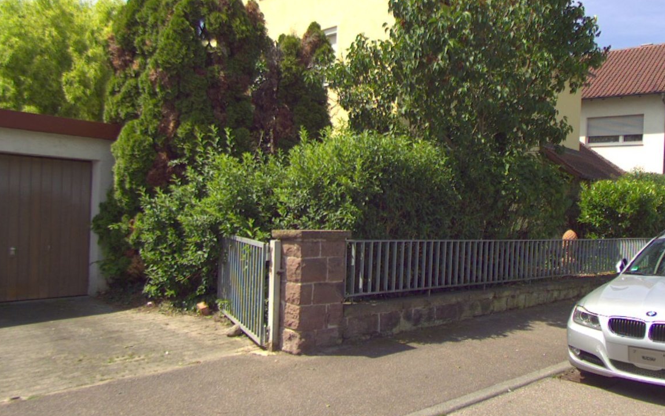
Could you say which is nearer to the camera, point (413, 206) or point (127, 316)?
point (413, 206)

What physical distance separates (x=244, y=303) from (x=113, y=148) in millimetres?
3718

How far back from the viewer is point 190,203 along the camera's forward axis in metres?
8.08

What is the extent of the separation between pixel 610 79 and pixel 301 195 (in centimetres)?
2485

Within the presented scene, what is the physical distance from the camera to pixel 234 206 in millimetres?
7364

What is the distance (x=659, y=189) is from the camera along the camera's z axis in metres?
13.1

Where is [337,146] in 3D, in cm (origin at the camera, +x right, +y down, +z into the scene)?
(7, -72, 703)

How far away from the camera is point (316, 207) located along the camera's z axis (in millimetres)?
6780

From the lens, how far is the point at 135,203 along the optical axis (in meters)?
8.63

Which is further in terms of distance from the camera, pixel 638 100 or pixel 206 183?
pixel 638 100

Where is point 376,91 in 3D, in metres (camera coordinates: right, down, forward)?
(0.72, -1.82, 9.40)

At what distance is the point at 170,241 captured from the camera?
26.6 feet

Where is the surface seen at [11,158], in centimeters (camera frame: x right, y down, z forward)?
(-471, -70, 851)

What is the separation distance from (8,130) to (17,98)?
570cm

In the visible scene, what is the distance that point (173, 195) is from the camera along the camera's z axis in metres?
8.27

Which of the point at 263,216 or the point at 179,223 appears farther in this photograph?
the point at 179,223

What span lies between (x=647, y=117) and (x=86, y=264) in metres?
24.2

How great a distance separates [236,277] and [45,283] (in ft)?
12.2

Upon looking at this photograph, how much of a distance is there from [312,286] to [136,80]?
5096 mm

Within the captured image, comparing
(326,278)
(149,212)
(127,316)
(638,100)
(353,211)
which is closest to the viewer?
(326,278)

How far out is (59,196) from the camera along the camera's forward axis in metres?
9.00

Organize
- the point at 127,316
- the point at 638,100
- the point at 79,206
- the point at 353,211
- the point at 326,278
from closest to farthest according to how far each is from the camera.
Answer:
the point at 326,278
the point at 353,211
the point at 127,316
the point at 79,206
the point at 638,100

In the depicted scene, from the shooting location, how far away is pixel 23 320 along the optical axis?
23.9 ft
